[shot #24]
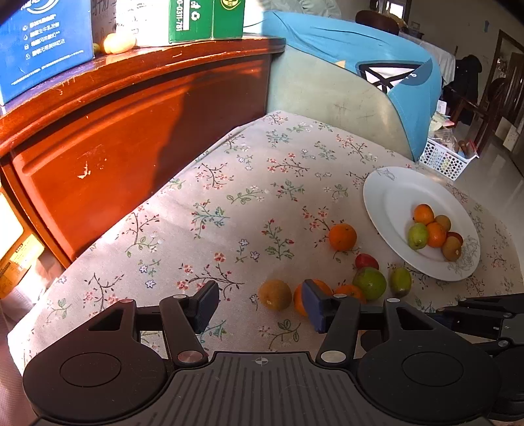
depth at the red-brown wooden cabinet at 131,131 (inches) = 8.8
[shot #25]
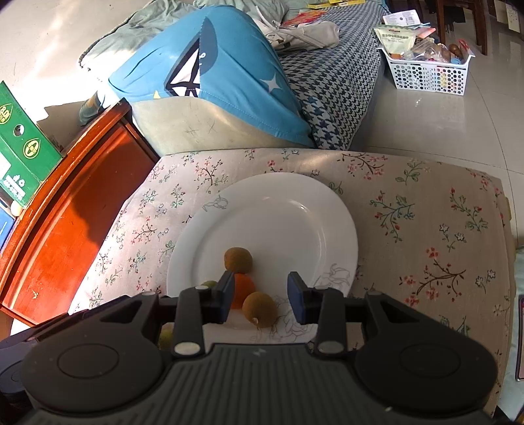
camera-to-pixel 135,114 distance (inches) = 16.1
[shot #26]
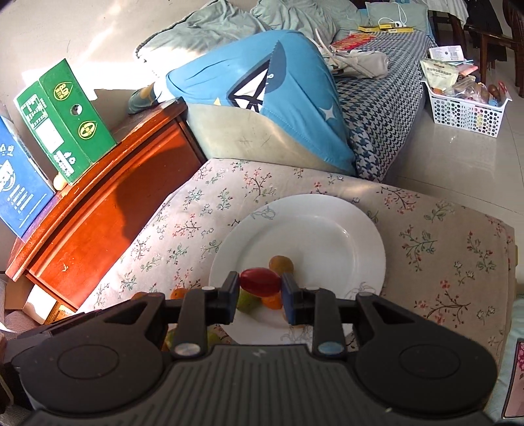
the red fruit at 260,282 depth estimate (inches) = 5.3
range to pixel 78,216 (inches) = 14.2
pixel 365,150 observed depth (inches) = 15.1
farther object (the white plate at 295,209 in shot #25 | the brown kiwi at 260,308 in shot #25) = white plate
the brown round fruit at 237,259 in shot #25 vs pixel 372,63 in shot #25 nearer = brown round fruit at 237,259 in shot #25
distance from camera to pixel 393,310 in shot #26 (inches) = 2.8
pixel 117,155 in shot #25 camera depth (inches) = 16.3
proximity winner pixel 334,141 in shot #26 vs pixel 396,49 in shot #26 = pixel 334,141 in shot #26
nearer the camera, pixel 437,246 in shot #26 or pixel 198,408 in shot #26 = pixel 198,408 in shot #26
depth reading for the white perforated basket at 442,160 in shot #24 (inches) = 40.1
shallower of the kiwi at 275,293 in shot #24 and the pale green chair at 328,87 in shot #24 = kiwi
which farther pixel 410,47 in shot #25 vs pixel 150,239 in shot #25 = pixel 410,47 in shot #25
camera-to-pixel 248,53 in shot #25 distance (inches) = 9.2
